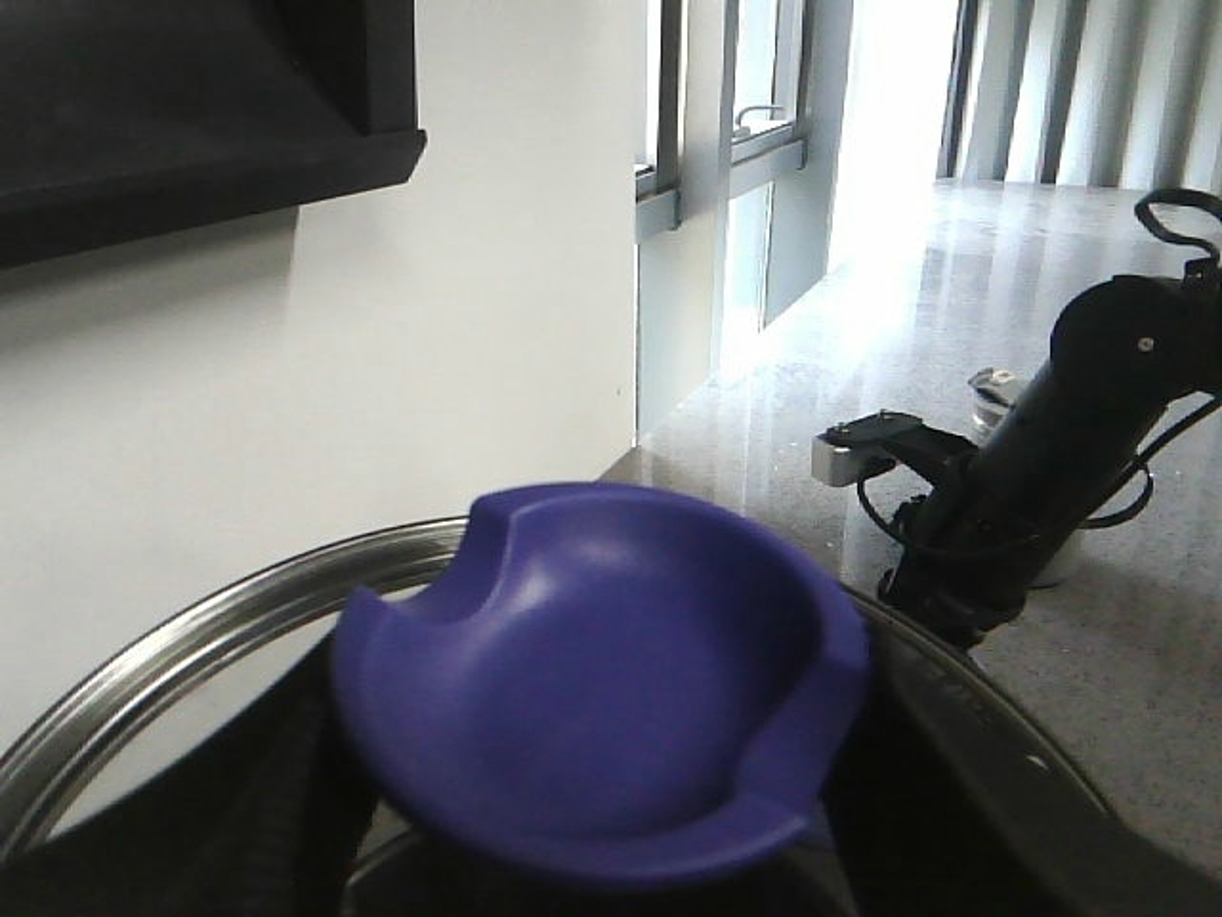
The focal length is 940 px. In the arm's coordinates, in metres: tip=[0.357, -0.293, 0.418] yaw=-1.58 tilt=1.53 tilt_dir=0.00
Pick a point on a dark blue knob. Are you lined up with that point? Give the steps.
Dark blue knob: pixel (600, 684)
Spot straight below the gripper: (609, 688)
Gap right in the picture ≈ -0.001 m
Gap up in the picture ≈ -0.010 m
Picture right, in the arm's axes = (cos(yaw), sin(yaw)) = (cos(-1.58), sin(-1.58)) = (-0.009, -1.000)
Picture up, in the arm's axes = (-sin(yaw), cos(yaw)) = (1.000, -0.009)
Move = gap right × picture right + gap up × picture up = -0.001 × (-0.009, -1.000) + (-0.010) × (1.000, -0.009) = (-0.010, 0.001) m
Goal = tip + move = (0.357, -0.293) + (-0.010, 0.001) = (0.347, -0.292) m
Length of the move = √((-0.010)² + 0.001²) = 0.010 m
Lined up (within 0.02 m)? 0.010 < 0.02, so yes
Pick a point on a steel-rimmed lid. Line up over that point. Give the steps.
Steel-rimmed lid: pixel (180, 648)
Spot straight below the gripper: (609, 688)
Gap right in the picture ≈ -0.077 m
Gap up in the picture ≈ 0.045 m
Picture right, in the arm's axes = (cos(yaw), sin(yaw)) = (cos(-1.58), sin(-1.58)) = (-0.009, -1.000)
Picture up, in the arm's axes = (-sin(yaw), cos(yaw)) = (1.000, -0.009)
Move = gap right × picture right + gap up × picture up = -0.077 × (-0.009, -1.000) + 0.045 × (1.000, -0.009) = (0.046, 0.077) m
Goal = tip + move = (0.357, -0.293) + (0.046, 0.077) = (0.403, -0.216) m
Length of the move = √(0.046² + 0.077²) = 0.090 m
Already lined up (within 0.02 m)? 0.090 ≥ 0.02, so no
